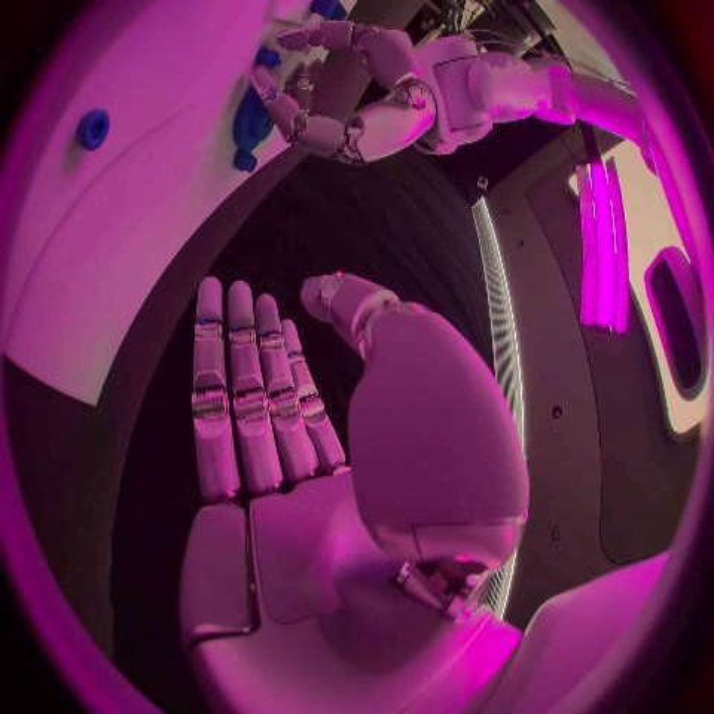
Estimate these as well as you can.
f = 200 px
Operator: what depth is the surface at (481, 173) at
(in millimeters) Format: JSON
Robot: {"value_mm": 1899}
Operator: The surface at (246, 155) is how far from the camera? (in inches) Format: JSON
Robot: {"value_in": 5.9}
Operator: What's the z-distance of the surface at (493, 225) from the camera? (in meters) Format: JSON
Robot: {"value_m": 1.901}
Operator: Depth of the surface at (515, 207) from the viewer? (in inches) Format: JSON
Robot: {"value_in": 63.0}
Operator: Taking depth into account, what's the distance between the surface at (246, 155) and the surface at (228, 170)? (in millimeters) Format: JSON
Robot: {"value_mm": 23}
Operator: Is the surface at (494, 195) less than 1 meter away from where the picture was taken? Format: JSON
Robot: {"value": false}
